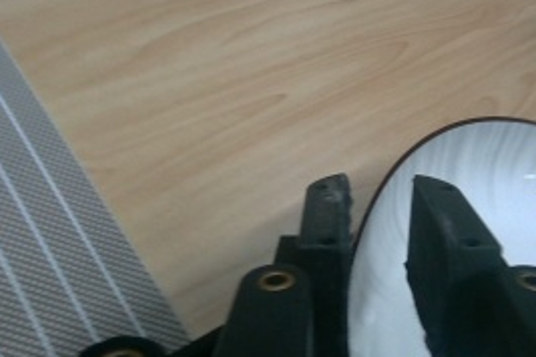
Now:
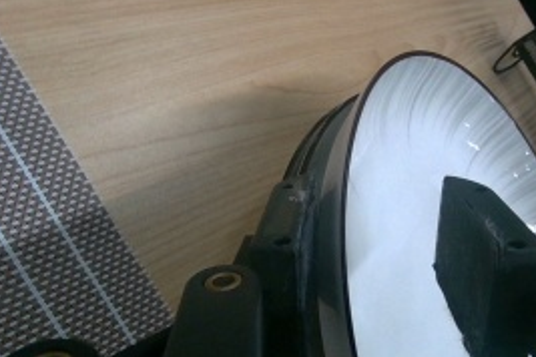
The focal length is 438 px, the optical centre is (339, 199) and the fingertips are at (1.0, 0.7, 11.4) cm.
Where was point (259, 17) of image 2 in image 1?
[320, 127]
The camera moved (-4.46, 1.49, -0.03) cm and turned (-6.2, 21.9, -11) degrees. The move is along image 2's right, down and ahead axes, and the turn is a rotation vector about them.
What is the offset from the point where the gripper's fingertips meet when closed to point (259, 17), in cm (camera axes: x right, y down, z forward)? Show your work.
Match in image 1: (320, 127)
Lens distortion: small
With the camera's turn undone = (320, 127) rotated by (6.2, -21.9, 11) degrees = (160, 48)
Disparity in x = 160 - 259 = -99 px
Pixels from centre = 160 - 339 = -179 px
Depth = (focal length * move right - pixels from centre * move ahead) / disparity = (438 * (-4.46) - (-179) * (-0.03)) / (-99) = (-1953.48 - 5.37) / (-99) = -1958.85 / (-99) = 19.8 cm
Right of the camera = (x - centre x) * depth / focal length = (259 - 339) * 19.8 / 438 = -3.6 cm
Down from the camera = (y - centre y) * depth / focal length = (17 - 199) * 19.8 / 438 = -8.2 cm
Offset = (right, down, depth) - fingertips = (-3.6, -8.2, 19.8) - (1.0, 0.7, 11.4) = (-4.6, -8.9, 8.4) cm
Between the fingers? no
